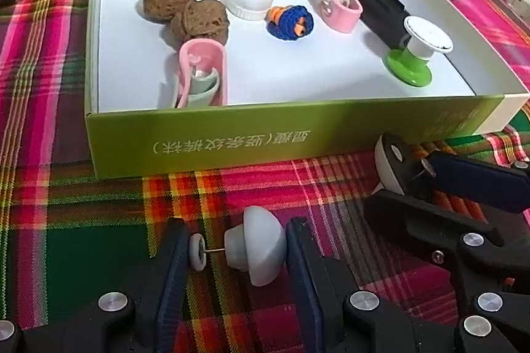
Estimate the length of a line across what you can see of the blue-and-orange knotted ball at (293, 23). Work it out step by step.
Physical span ≈ 2.8 cm
Opposite edges: (266, 23), (314, 23)
Span in the image = 314 - 266 = 48 px
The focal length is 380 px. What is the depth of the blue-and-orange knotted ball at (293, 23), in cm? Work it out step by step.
Distance = focal length * physical span / span in the image = 380 * 2.8 / 48 = 22.2 cm
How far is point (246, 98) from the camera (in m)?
0.179
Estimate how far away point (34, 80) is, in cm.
16.3
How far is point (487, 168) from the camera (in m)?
0.135
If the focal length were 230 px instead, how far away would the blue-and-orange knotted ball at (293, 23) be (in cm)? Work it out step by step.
Distance = focal length * physical span / span in the image = 230 * 2.8 / 48 = 13.4 cm
